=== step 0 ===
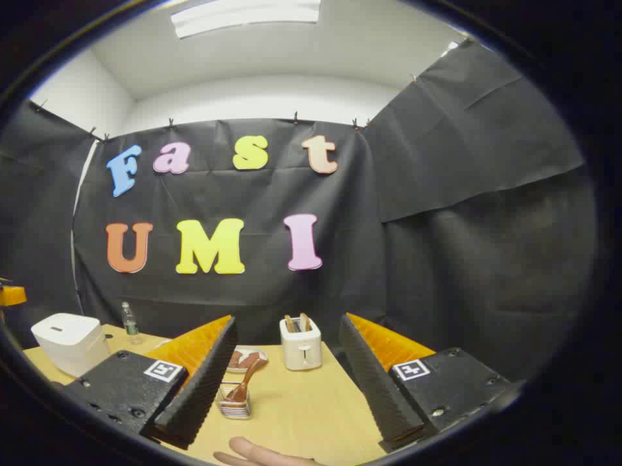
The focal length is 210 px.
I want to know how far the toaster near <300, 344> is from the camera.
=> 56.3 cm.
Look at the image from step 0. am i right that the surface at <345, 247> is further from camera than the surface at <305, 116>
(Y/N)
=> N.
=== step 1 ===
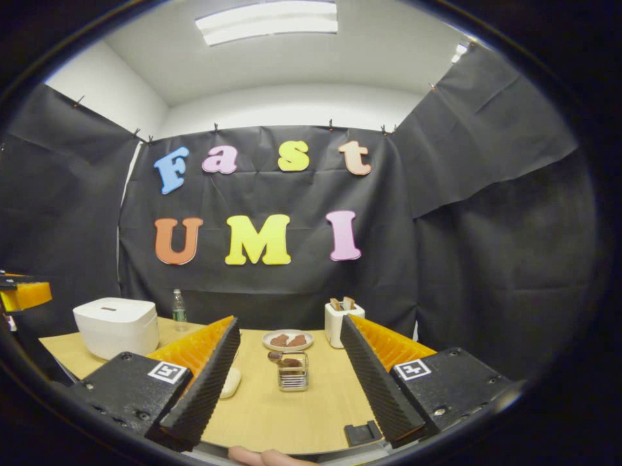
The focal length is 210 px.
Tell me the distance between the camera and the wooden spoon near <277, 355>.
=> 33.6 cm.
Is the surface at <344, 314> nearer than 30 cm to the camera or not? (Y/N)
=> N.
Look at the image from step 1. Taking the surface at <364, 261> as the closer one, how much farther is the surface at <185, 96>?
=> 49.5 cm.
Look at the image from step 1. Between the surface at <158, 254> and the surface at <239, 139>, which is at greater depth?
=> The surface at <239, 139>.
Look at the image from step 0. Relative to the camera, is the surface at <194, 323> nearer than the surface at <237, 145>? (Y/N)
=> Y.
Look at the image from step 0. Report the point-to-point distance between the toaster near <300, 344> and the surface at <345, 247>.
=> 61.2 cm.
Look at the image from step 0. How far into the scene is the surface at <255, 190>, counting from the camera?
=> 103.6 cm.
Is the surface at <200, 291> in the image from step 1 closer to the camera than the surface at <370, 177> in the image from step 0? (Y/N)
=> Y.
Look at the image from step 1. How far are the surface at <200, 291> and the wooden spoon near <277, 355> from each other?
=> 83.3 cm.
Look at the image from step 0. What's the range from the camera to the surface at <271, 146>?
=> 110.6 cm.
